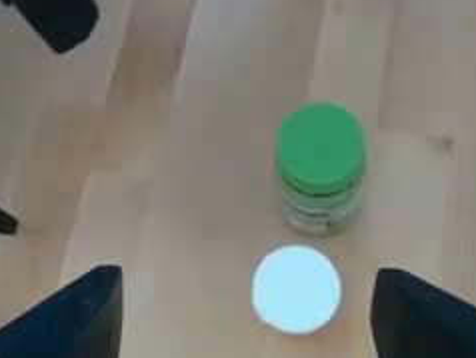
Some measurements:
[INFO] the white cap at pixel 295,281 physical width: 5 cm
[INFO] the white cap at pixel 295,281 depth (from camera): 34 cm
